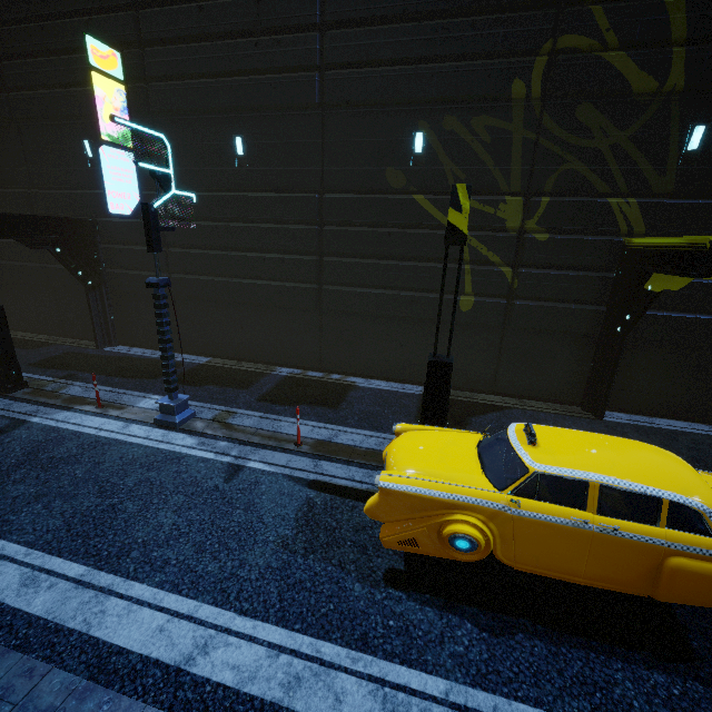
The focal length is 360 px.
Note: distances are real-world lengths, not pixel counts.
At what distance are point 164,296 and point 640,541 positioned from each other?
9343mm

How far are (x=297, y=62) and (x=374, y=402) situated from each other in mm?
10000

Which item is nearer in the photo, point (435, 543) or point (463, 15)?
point (435, 543)

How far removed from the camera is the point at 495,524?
4410 mm

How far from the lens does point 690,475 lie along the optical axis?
4281mm

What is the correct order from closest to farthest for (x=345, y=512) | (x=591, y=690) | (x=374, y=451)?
(x=591, y=690)
(x=345, y=512)
(x=374, y=451)

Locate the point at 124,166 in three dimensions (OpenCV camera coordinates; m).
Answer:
(-7.55, -6.17, 11.59)

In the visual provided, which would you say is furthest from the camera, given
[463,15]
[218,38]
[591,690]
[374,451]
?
[218,38]

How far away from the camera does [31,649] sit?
4102mm

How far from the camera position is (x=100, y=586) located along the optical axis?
485 centimetres

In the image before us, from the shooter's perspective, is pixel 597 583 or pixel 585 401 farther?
pixel 585 401

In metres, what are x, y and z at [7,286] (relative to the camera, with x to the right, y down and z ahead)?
(-15.47, -3.08, 15.79)

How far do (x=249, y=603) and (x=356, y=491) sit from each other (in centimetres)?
269

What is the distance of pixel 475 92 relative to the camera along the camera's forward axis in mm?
9297

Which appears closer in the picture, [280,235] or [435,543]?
[435,543]

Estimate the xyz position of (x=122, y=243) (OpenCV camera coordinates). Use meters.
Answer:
(-8.92, -4.32, 13.62)

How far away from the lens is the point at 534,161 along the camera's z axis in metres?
9.71

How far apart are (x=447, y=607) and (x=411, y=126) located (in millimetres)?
11212

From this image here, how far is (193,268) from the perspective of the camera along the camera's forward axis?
42.4 ft

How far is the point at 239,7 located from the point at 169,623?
14.4 meters

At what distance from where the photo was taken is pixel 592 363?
33.9 ft

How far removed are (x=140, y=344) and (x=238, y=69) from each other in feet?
34.8

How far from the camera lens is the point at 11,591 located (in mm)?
4738
